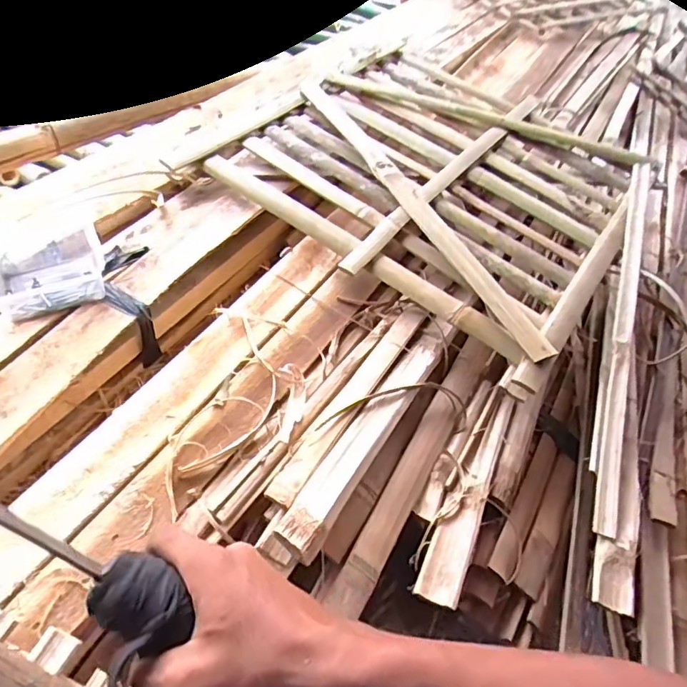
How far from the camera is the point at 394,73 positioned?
2.666 feet

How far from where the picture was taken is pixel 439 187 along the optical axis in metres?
0.646

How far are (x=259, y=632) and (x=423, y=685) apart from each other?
8.7 cm

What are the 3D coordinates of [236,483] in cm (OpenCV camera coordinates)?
(-9.0, 11.6, 43.4)

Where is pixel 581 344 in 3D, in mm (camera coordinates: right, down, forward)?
(284, 1, 620)

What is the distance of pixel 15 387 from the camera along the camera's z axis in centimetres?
44.1

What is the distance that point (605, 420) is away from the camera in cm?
53.2

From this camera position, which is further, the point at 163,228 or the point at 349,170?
the point at 349,170

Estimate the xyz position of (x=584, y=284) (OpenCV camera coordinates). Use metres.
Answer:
(0.273, -0.067, 0.589)

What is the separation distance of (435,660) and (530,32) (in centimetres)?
114.1

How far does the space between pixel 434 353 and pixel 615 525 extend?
0.229 meters

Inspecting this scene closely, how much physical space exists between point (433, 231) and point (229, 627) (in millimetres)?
454

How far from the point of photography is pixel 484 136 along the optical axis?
0.722 m

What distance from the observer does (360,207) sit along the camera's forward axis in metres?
0.608

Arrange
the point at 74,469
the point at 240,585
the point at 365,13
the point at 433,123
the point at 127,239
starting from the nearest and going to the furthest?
1. the point at 240,585
2. the point at 74,469
3. the point at 127,239
4. the point at 433,123
5. the point at 365,13

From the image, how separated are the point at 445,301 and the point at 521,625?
317 millimetres

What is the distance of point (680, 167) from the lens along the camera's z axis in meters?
0.886

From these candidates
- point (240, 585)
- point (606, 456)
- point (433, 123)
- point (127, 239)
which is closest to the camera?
point (240, 585)

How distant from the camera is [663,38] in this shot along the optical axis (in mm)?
1150

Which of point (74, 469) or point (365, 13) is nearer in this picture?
point (74, 469)

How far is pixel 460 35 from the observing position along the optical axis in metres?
1.054

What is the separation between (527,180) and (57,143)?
0.631 meters

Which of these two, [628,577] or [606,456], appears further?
[606,456]
